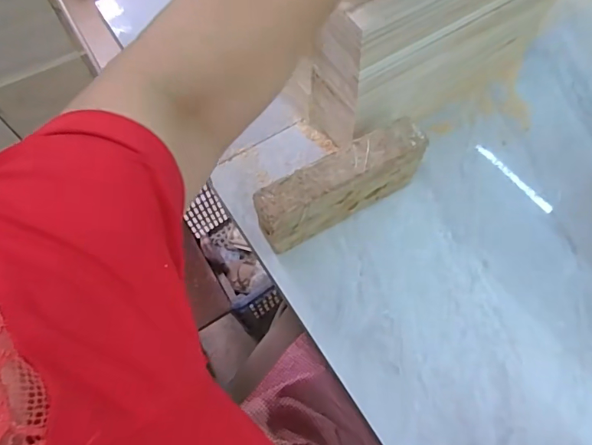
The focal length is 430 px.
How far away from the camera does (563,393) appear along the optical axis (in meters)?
0.458

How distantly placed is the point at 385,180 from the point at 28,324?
0.433 m

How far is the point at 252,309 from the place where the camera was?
3.606 ft

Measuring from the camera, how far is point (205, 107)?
0.790 ft

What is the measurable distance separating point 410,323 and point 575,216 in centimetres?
26.5

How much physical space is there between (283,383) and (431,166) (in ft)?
1.160

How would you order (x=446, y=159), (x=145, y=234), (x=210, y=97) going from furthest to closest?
1. (x=446, y=159)
2. (x=210, y=97)
3. (x=145, y=234)

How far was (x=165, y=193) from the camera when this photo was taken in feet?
0.659

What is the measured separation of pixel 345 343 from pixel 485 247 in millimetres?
214

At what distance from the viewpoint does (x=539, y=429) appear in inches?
17.46

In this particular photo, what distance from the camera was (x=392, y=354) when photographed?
0.486 meters

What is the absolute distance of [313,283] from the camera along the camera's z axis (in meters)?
0.528

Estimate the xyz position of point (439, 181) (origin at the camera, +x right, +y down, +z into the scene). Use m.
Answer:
(0.192, -0.055, 0.569)

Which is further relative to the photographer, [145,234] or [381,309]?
[381,309]

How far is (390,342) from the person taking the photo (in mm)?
492

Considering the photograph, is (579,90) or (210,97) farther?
(579,90)

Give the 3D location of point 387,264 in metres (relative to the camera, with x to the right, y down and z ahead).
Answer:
(0.114, 0.052, 0.530)

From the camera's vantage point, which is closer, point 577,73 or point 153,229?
point 153,229

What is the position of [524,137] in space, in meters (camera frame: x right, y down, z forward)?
(0.325, -0.121, 0.599)

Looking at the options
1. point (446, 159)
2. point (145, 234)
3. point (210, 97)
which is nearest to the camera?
point (145, 234)

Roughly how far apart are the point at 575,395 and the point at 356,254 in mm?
285

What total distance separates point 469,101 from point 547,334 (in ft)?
1.123

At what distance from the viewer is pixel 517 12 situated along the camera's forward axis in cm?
54.4
